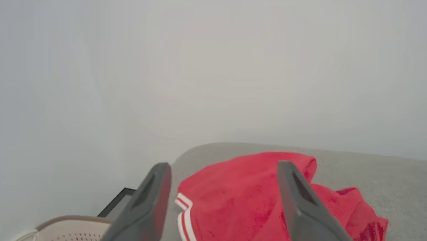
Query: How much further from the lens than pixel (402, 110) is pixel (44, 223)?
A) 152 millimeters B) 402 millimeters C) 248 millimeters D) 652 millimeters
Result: A)
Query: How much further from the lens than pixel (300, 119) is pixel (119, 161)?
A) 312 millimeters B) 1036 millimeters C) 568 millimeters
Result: A)
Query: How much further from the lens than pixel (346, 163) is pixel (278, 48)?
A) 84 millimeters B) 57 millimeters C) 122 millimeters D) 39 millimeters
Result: C)
